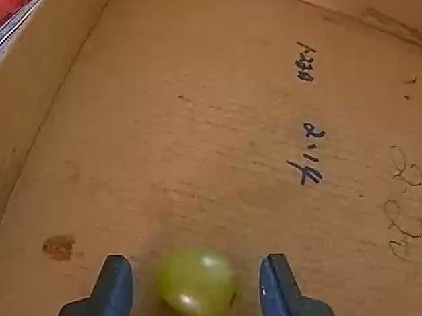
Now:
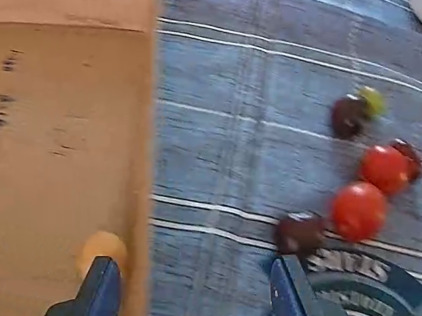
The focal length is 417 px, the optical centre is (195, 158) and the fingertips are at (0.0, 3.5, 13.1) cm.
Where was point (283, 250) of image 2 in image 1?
out of view
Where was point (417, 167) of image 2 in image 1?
out of view
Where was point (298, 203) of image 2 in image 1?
out of view
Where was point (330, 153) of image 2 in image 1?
out of view
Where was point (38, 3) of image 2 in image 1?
out of view
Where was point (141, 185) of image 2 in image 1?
out of view
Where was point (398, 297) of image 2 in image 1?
out of view
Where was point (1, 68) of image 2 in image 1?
[293, 72]
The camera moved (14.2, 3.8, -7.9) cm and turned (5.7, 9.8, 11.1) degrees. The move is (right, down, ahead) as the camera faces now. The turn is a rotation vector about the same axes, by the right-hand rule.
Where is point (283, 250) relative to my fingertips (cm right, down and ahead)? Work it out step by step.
Match in image 1: out of view, so can't triangulate
Depth by eye ≈ 21.1 cm
Right of the camera ≈ 4.6 cm
Down from the camera ≈ 4.8 cm
Offset = (right, down, depth) − fingertips = (4.6, 4.8, 21.1) − (0.0, 3.5, 13.1) = (4.6, 1.3, 8.0) cm
Would the fingertips close on that exact spot? no
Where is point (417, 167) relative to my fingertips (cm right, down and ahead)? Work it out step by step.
Match in image 1: out of view, so can't triangulate
Depth by eye ≈ 24.4 cm
Right of the camera ≈ 14.5 cm
Down from the camera ≈ 0.6 cm
Offset = (right, down, depth) − fingertips = (14.5, 0.6, 24.4) − (0.0, 3.5, 13.1) = (14.5, -2.9, 11.3) cm
Would the fingertips close on that exact spot? no
